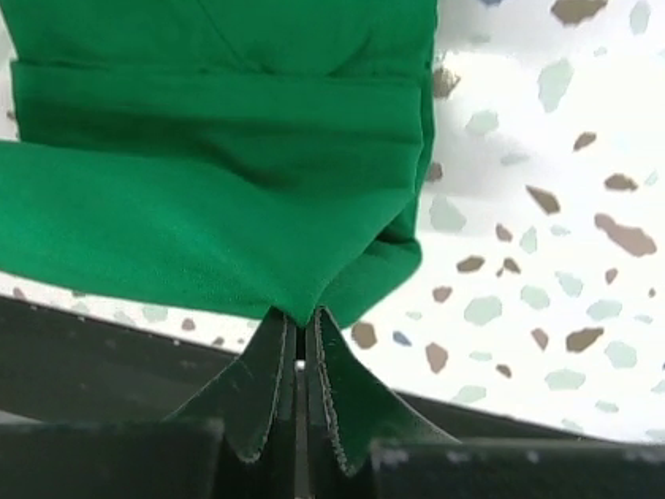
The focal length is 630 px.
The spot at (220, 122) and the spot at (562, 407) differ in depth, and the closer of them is the spot at (220, 122).
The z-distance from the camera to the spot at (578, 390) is 33 centimetres.
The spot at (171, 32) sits 27 centimetres from the camera.
